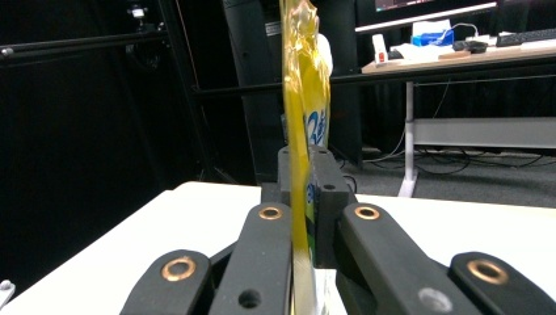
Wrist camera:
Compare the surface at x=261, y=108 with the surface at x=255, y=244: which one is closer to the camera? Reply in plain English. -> The nearer to the camera, of the surface at x=261, y=108 and the surface at x=255, y=244, is the surface at x=255, y=244.
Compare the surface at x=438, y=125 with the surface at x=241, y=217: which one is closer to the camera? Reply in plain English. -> The nearer to the camera, of the surface at x=438, y=125 and the surface at x=241, y=217, is the surface at x=241, y=217.
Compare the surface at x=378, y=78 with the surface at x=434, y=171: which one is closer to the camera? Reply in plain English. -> The nearer to the camera, of the surface at x=378, y=78 and the surface at x=434, y=171, is the surface at x=378, y=78.
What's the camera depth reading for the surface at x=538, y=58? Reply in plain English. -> The estimated depth of the surface at x=538, y=58 from the camera is 81.9 cm.
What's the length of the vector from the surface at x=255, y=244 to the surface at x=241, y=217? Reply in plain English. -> The actual distance between the surface at x=255, y=244 and the surface at x=241, y=217 is close to 44.6 cm.
